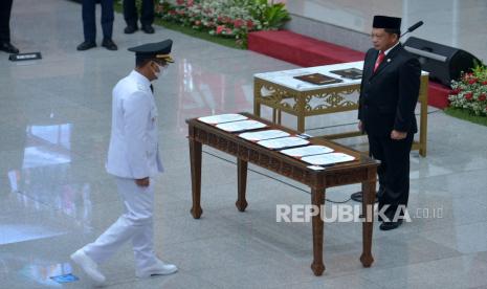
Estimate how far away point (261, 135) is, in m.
12.557
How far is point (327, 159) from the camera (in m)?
11.591
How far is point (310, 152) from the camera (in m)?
11.913
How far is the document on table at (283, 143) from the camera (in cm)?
1223.5
